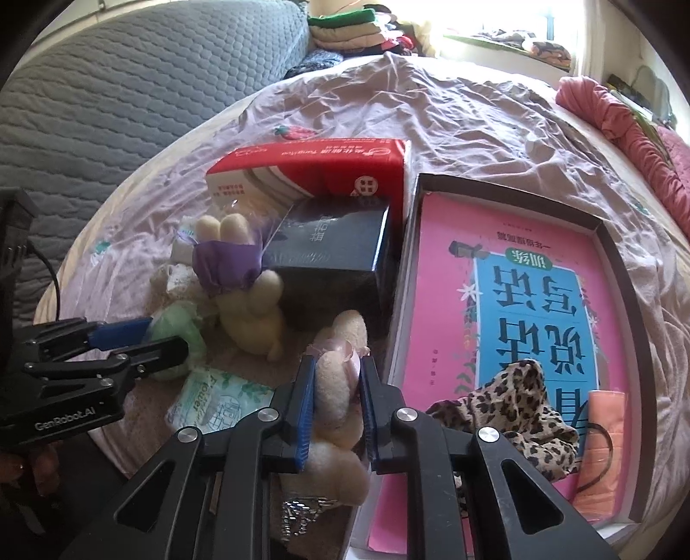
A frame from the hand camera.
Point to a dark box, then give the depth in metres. (332, 245), 0.153m
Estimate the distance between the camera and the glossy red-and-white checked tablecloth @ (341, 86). The camera can't see the glossy red-and-white checked tablecloth from here.
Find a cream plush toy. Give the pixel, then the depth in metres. (334, 392), 0.104m
